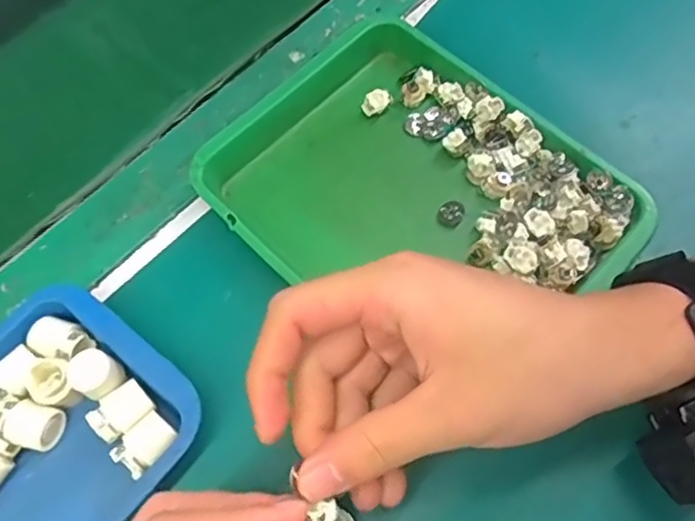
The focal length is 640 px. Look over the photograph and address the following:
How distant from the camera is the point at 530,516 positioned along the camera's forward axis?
32.0 centimetres

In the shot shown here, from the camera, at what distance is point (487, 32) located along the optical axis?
39.4cm

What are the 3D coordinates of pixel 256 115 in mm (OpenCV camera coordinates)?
(-53, -85, 377)

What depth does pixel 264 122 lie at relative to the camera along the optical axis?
0.38 meters

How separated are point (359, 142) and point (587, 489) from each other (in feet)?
0.74

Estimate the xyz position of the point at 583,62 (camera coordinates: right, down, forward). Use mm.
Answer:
(144, -121, 379)

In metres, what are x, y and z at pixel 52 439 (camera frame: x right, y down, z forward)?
(-0.140, 0.085, 0.324)

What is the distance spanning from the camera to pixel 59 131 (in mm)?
419

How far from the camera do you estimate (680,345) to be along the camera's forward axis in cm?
23.8

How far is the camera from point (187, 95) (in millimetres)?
420

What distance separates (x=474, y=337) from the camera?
232mm

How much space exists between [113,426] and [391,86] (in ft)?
0.80

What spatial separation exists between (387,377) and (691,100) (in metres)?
0.26

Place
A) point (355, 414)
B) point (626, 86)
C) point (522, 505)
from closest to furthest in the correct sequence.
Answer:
point (355, 414) < point (522, 505) < point (626, 86)

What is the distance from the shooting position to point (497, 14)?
402 millimetres

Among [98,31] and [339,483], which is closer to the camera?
[339,483]

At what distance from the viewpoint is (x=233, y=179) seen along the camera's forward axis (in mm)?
376

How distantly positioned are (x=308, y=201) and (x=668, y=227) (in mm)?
202

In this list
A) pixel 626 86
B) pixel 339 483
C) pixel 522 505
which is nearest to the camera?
pixel 339 483

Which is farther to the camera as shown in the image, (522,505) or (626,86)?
(626,86)

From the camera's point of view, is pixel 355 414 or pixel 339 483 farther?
pixel 355 414

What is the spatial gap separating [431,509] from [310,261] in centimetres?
14.3

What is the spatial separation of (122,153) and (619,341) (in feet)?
1.02
